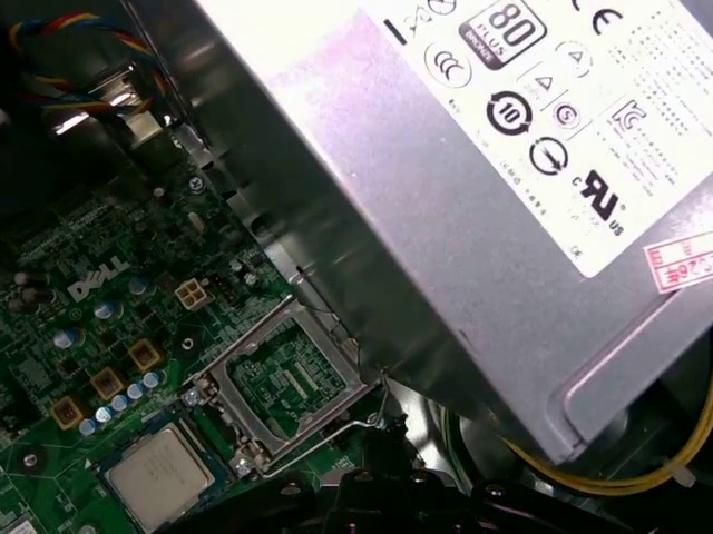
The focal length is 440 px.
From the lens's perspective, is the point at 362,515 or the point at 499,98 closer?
the point at 499,98

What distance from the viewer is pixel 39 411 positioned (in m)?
0.179

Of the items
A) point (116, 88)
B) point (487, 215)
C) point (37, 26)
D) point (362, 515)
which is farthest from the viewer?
point (116, 88)

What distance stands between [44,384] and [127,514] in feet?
0.208

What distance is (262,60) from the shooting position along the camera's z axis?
0.061 metres

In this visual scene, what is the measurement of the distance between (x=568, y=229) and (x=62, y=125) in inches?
7.10

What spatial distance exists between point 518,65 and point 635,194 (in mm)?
25

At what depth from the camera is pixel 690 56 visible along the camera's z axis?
0.219 ft

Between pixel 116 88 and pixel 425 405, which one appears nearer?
pixel 116 88

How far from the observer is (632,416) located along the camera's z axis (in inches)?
8.52

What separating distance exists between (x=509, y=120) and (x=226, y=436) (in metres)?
0.170

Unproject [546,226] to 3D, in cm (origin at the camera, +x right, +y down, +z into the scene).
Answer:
(2.6, -0.6, 6.1)

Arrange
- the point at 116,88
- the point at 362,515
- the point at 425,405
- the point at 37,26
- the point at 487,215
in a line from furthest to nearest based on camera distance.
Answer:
the point at 425,405, the point at 116,88, the point at 37,26, the point at 362,515, the point at 487,215

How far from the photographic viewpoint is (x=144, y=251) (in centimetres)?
19.3

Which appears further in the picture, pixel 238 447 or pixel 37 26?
pixel 238 447

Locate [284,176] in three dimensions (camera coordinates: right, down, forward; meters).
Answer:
(-0.014, -0.020, 0.090)

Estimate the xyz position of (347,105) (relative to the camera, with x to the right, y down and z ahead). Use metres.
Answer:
(-0.001, -0.023, 0.061)

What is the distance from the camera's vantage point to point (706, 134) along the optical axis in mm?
65

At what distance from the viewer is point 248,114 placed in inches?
3.14

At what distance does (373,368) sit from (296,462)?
5.2 cm

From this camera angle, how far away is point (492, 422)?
0.071m

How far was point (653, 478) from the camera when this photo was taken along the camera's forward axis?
139mm

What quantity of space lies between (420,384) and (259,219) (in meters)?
0.123
